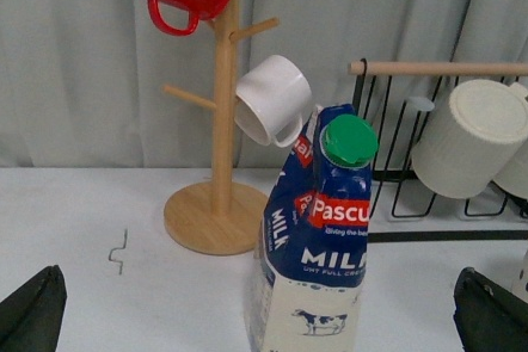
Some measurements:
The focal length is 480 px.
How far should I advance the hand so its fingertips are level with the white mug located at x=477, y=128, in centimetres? 30.0 centimetres from the fingertips.
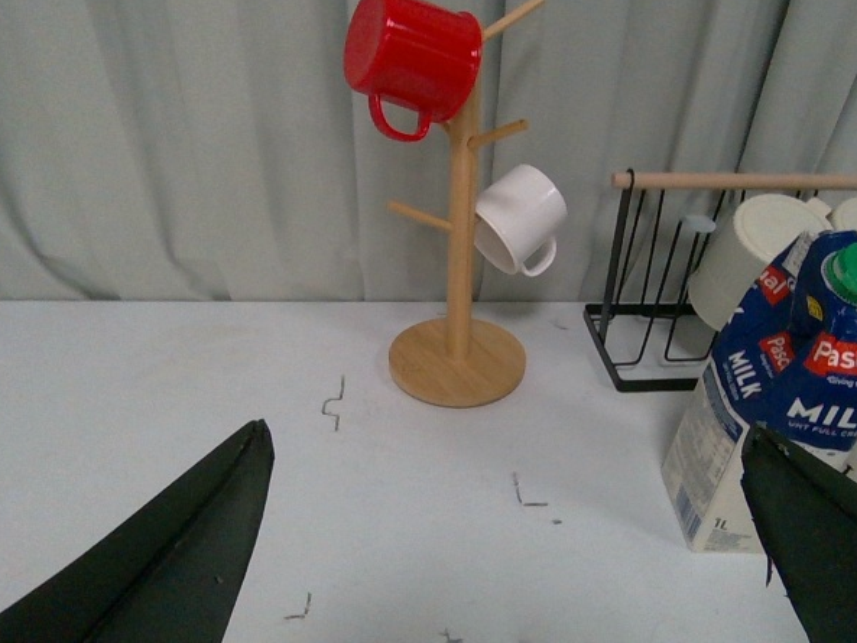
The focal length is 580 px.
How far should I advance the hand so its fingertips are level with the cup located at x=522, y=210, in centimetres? 36.2 centimetres from the fingertips.
